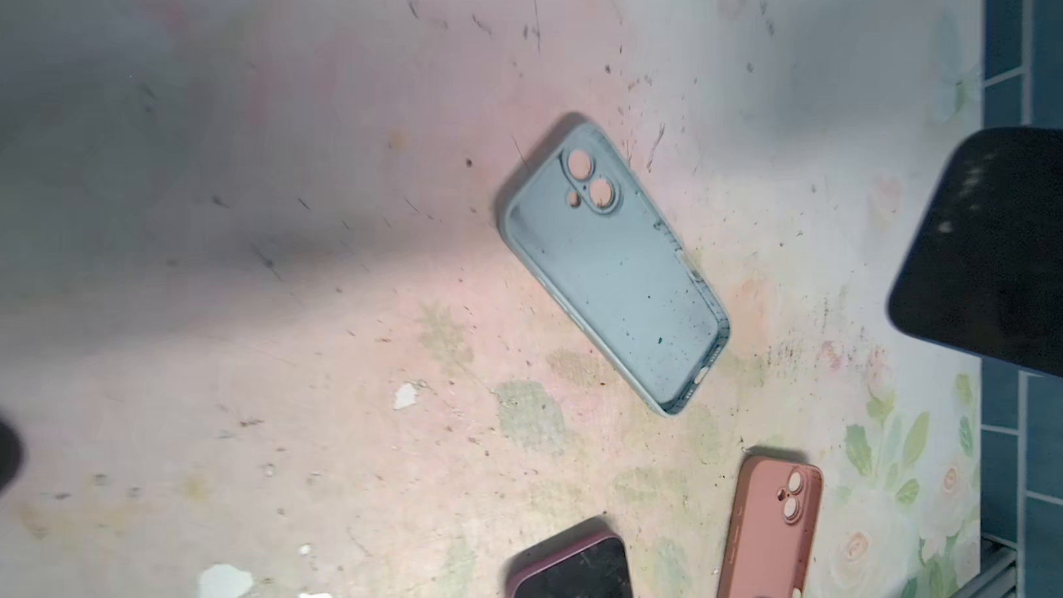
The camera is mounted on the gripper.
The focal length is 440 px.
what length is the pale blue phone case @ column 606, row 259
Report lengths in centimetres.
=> 15.3
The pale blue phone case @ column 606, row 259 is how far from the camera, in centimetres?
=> 24.2
